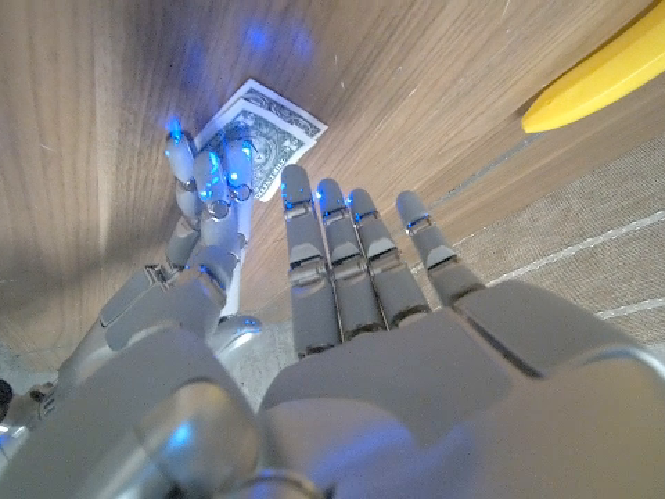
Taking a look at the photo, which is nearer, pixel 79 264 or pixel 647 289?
pixel 79 264

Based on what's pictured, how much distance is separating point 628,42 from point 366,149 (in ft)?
0.60

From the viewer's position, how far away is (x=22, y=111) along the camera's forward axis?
0.15 meters

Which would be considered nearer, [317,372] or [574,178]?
[317,372]

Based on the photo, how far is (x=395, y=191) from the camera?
341 mm

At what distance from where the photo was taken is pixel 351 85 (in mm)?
187

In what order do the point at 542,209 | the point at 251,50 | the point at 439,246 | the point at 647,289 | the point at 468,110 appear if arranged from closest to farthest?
the point at 439,246 → the point at 251,50 → the point at 468,110 → the point at 647,289 → the point at 542,209

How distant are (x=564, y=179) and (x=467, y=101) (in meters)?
0.37

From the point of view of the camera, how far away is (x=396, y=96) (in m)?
0.21

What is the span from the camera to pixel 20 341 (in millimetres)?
461

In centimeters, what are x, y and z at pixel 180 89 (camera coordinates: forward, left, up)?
(16.0, 7.5, 7.3)

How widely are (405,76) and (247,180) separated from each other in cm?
11.3

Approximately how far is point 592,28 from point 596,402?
0.25m

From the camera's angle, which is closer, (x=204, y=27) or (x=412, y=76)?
(x=204, y=27)

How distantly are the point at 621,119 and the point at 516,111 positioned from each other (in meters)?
0.18

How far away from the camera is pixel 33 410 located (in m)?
0.21

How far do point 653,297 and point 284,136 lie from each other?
580mm

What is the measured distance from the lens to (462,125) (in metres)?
0.26

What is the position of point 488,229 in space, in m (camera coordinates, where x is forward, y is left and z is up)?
(0.629, -0.324, 0.038)

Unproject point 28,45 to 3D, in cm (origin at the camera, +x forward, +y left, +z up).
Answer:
(12.8, 11.7, 7.3)

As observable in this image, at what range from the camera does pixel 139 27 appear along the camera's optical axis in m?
0.13

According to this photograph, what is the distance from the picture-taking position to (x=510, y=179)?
0.41 meters

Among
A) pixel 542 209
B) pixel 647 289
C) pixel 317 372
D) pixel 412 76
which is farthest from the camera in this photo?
pixel 542 209
